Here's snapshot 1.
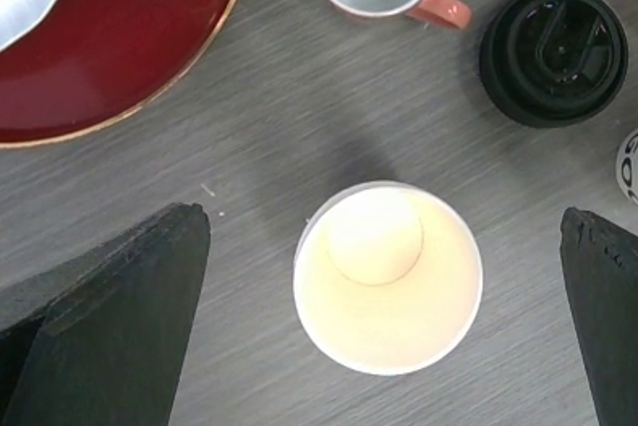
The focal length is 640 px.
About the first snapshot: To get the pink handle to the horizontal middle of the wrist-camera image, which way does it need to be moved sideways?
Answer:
left
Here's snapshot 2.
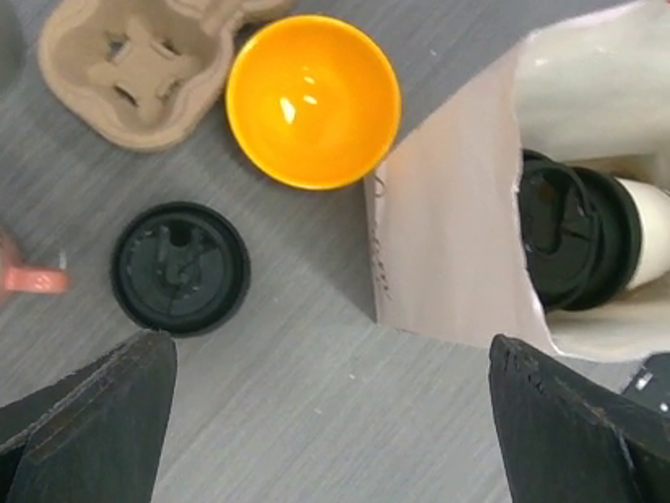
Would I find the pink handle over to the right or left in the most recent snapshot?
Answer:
left
